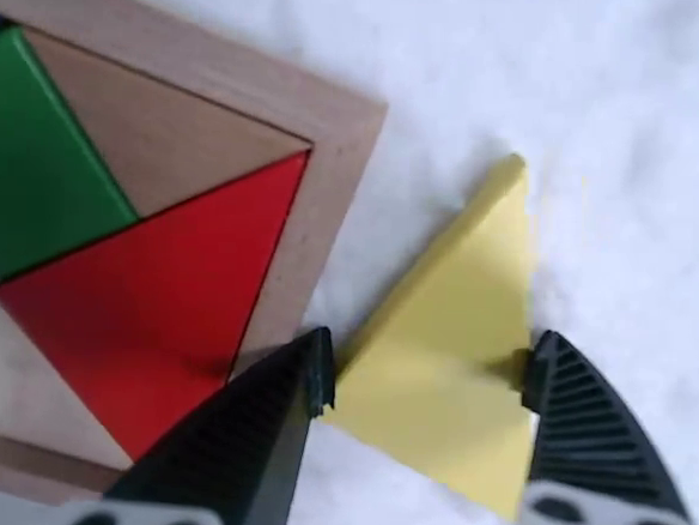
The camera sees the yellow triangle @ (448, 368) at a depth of 11.6 cm.
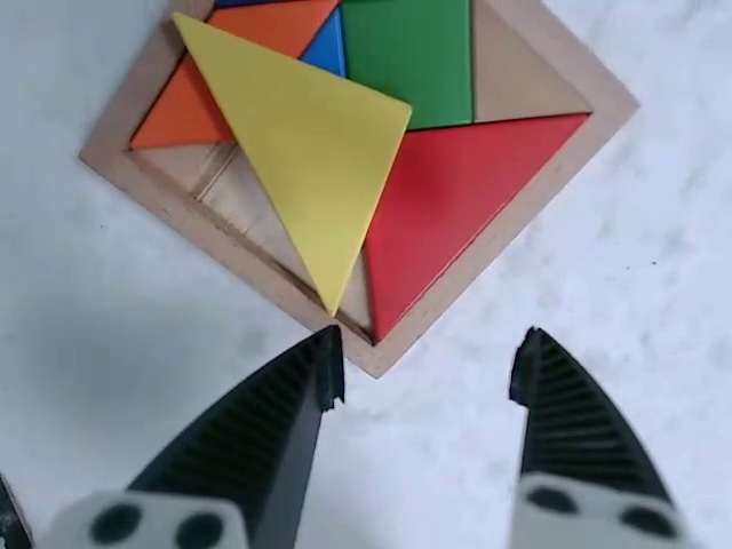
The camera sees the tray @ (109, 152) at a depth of 16.3 cm.
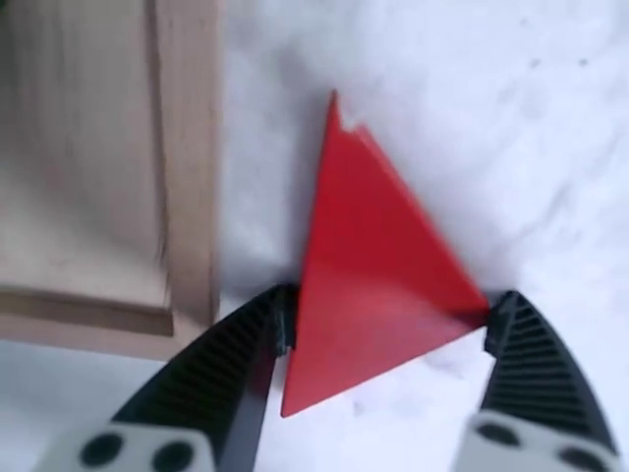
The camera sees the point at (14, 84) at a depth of 9.0 cm.
